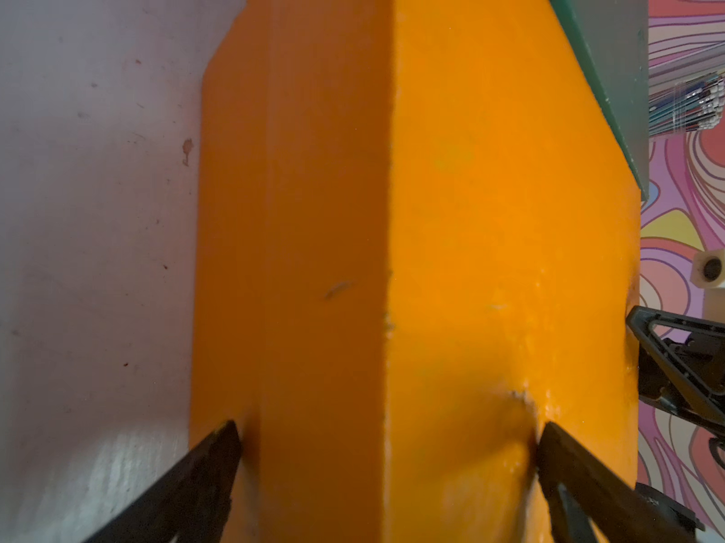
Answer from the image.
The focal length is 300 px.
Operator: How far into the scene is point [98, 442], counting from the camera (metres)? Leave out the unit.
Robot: 0.114
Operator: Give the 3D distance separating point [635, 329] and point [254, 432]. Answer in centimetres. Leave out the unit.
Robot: 26.2
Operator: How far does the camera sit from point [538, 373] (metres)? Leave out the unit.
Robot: 0.099
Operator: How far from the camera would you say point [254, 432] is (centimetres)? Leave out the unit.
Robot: 8.8
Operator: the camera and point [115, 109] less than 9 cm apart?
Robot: No.
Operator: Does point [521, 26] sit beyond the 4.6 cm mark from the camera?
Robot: Yes.
